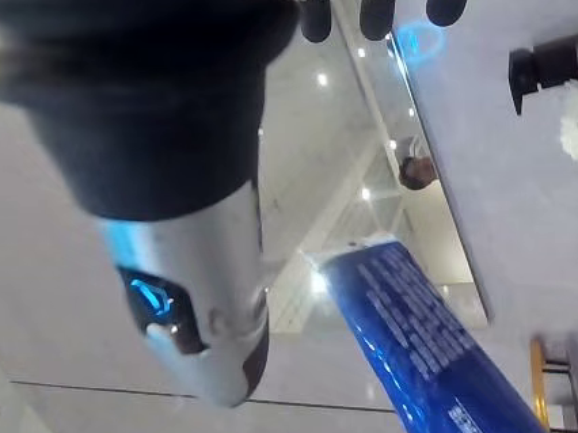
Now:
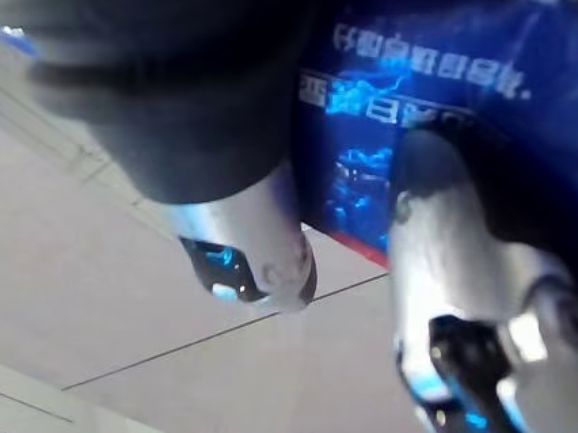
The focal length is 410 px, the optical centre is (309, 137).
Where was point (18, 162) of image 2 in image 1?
hidden
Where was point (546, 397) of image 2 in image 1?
out of view
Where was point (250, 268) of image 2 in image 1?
on the gripper
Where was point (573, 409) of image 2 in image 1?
out of view
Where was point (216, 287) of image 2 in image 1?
on the gripper
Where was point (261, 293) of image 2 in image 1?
on the gripper
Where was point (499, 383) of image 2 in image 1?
out of view
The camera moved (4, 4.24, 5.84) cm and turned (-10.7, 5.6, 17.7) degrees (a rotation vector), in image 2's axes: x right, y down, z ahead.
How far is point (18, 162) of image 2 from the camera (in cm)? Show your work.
In image 1: hidden, so can't triangulate
Depth ≈ 62.8 cm
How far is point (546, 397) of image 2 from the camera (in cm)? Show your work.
In image 1: out of view, so can't triangulate
Depth ≈ 5.2 cm
